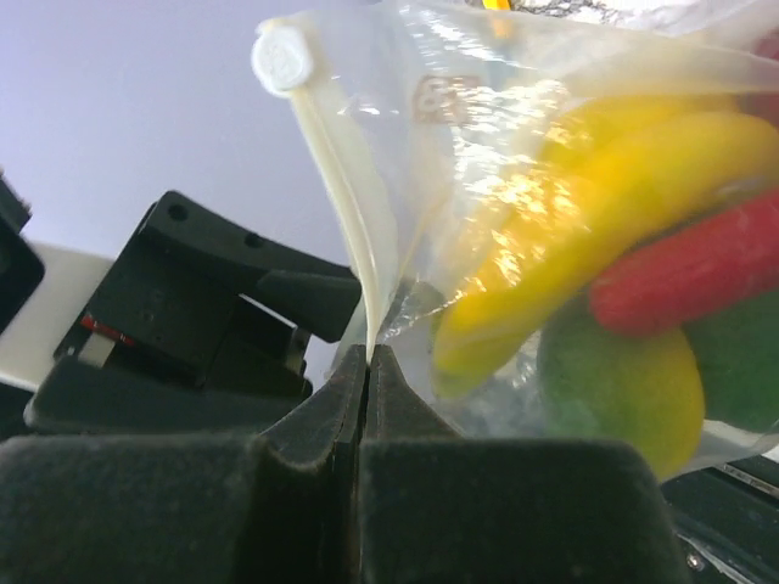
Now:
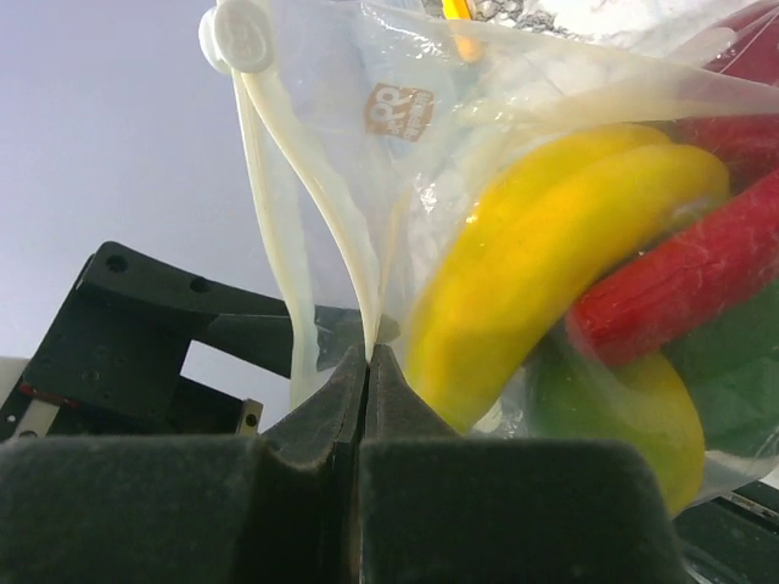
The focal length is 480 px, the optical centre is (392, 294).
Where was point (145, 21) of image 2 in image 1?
out of view
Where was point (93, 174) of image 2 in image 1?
[123, 146]
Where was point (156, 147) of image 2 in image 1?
[185, 121]
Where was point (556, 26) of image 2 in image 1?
[595, 2]
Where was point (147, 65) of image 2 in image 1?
[178, 38]
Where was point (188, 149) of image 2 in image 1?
[216, 123]
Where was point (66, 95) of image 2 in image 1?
[99, 67]
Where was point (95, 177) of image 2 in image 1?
[125, 148]
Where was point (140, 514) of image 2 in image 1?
on the gripper
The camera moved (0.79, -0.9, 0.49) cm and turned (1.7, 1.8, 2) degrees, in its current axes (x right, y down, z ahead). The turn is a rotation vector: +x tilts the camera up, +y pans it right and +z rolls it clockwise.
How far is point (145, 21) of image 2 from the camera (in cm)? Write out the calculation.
Match in image 1: out of view, so can't triangulate
Depth: about 60.4 cm
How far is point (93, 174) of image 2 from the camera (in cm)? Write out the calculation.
Match in image 1: (123, 146)
Lens distortion: small
Without the rotation = (123, 146) rotated by (-1.7, -1.8, -2) degrees = (100, 169)
Parallax in x = 100 - 93 = 7 px, too small to triangulate
Depth: about 59.8 cm
